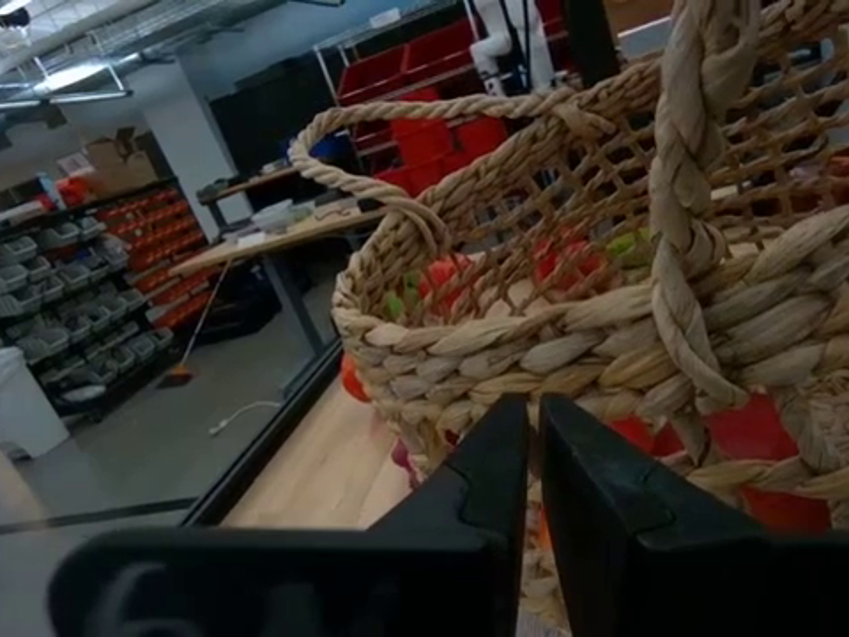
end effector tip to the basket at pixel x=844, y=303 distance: 5.8 centimeters
